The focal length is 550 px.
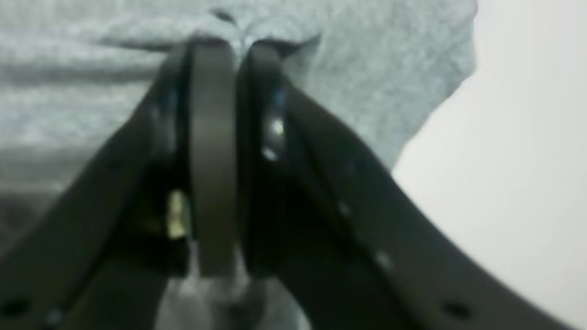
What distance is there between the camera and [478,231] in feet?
0.817

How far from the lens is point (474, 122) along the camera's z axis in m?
0.247

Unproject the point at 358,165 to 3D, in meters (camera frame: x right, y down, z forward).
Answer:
(0.010, 0.000, 0.083)

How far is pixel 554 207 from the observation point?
0.876ft

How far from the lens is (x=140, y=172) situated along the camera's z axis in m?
0.081

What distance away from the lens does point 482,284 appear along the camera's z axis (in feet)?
0.213

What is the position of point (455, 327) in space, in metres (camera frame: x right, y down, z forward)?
(0.016, 0.016, 0.058)

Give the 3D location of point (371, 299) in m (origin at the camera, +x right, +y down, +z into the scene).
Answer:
(0.009, 0.016, 0.067)

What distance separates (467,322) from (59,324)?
0.138 ft

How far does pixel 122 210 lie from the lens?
7.4 centimetres

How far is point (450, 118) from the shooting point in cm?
24.1

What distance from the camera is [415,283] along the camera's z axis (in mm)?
63

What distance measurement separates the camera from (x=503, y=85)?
0.830 feet
